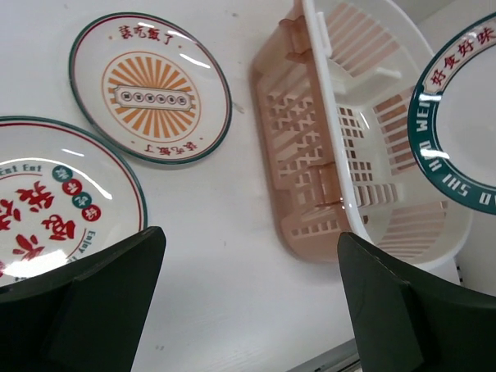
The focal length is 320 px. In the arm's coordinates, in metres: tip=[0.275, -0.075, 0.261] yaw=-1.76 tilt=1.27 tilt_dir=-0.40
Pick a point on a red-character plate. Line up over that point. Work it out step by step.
Red-character plate: at (148, 85)
Where the gripper would land: (126, 273)
Gap right in the image ≈ -0.006 m, ignoring height (the point only appears right of the landing spot because of the viewpoint)
Gap up in the image ≈ 0.230 m
Image right, in the arm's axes = (cos(yaw), sin(yaw)) = (cos(-1.76), sin(-1.76)) = (-0.188, -0.982)
Image up, in the arm's axes = (-sin(yaw), cos(yaw)) = (0.982, -0.188)
Move = gap right × image right + gap up × image up = -0.006 × (-0.188, -0.982) + 0.230 × (0.982, -0.188) = (0.227, -0.037) m
New position = tip + move = (0.275, -0.075) + (0.227, -0.037) = (0.502, -0.112) m
Distance to move = √(0.227² + (-0.037)²) = 0.230 m
Lined up to begin with (within 0.02 m)? 0.230 ≥ 0.02, so no
